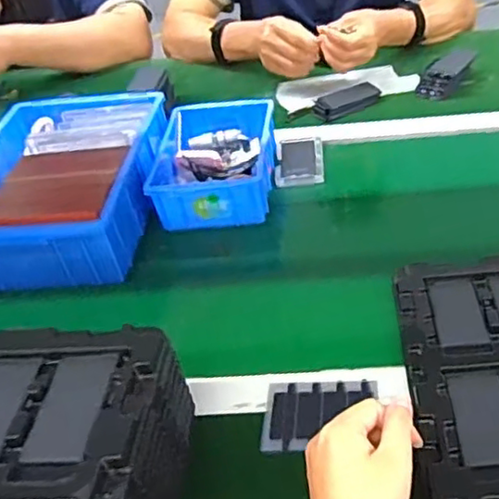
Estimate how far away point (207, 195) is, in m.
0.748
